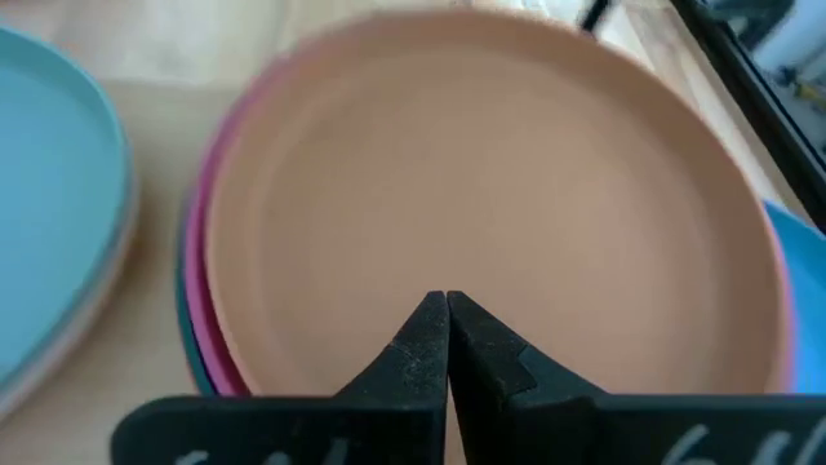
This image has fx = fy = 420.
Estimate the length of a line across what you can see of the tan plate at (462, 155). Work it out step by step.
True span ≈ 20.5 cm
Opposite edges: (212, 203), (756, 201)
Apparent span = √((756 − 212)² + (203 − 201)²) = 544 px
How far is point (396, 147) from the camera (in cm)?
18.7
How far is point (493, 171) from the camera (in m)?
0.19
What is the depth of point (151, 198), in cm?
21.2
